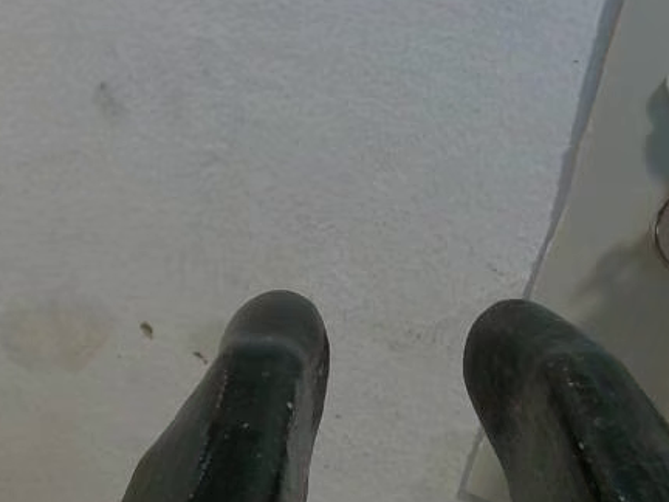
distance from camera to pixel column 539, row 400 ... 0.07 m.
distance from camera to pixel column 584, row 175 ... 0.26 m.
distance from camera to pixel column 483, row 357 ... 0.09 m.
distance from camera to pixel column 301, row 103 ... 0.30 m.
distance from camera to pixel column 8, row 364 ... 0.38 m.
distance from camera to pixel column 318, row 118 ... 0.30 m.
